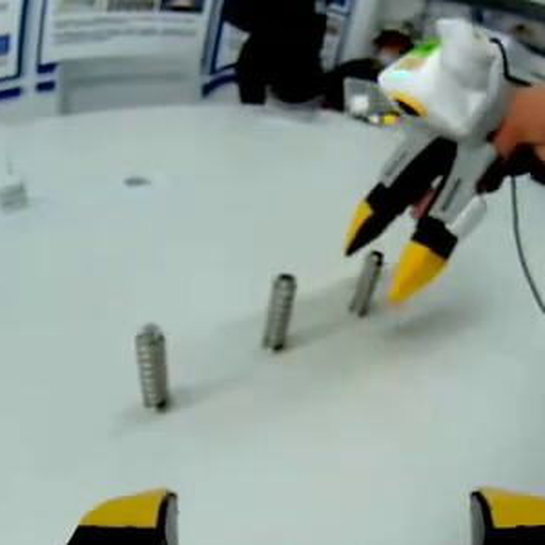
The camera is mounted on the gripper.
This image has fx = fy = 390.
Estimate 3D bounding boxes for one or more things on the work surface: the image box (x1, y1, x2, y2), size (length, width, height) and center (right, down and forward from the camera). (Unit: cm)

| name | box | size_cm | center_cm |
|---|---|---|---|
| metal spring | [135, 324, 170, 410] | [1.4, 0.9, 5.8] | [-6.5, 5.4, 19.6] |

